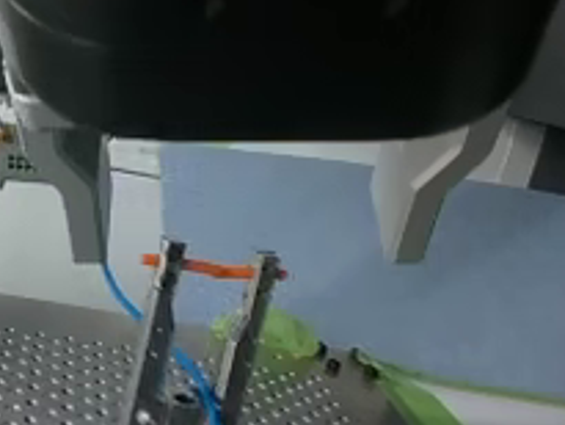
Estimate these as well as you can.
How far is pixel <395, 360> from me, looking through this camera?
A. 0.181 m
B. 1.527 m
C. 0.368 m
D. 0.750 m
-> D.
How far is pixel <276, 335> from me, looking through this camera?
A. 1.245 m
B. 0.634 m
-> B.
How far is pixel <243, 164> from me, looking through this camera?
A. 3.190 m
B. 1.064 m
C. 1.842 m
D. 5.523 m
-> B.
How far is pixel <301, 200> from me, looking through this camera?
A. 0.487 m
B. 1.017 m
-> B.
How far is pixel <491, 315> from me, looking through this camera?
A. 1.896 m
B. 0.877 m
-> B.
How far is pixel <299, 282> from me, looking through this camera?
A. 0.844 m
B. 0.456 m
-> A.
